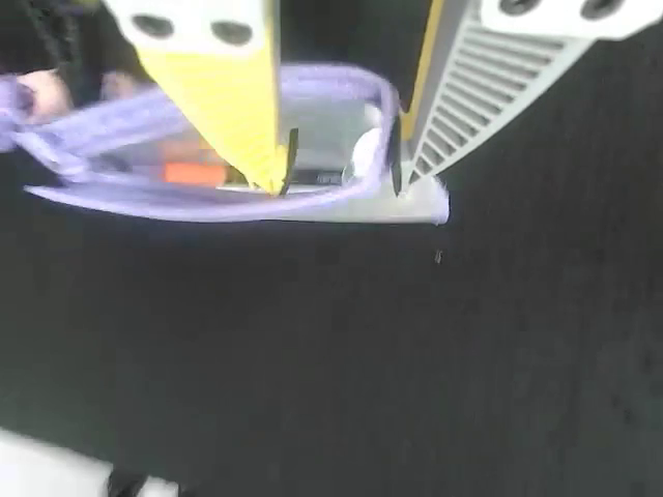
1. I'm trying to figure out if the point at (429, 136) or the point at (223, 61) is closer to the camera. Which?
The point at (223, 61)
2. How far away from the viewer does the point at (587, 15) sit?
70 mm
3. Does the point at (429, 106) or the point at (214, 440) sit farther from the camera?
The point at (214, 440)
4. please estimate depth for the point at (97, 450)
424 mm
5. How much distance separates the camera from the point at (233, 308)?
372 mm
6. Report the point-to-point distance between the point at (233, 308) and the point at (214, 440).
119 mm
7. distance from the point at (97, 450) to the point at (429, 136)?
445 mm
